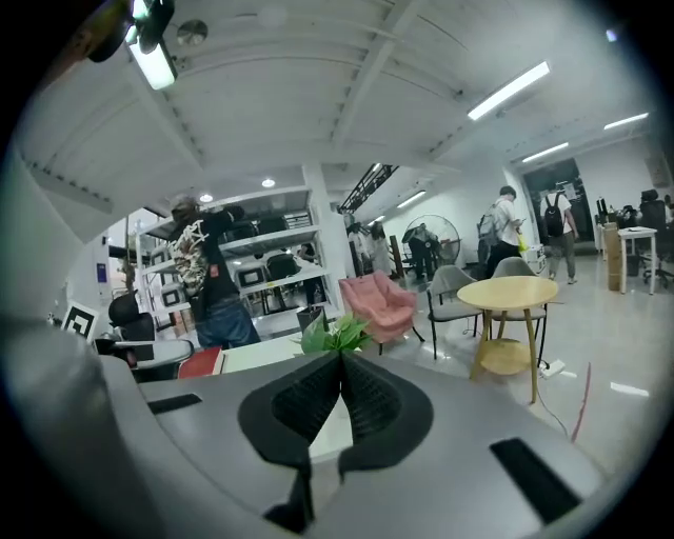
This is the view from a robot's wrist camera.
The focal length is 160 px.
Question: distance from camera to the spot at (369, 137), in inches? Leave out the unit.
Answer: 86.0

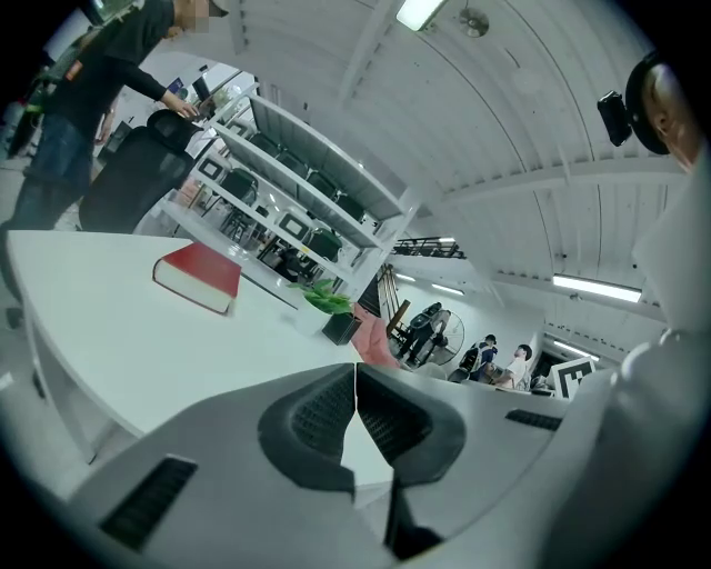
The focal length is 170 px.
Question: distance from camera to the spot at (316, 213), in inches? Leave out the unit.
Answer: 74.1

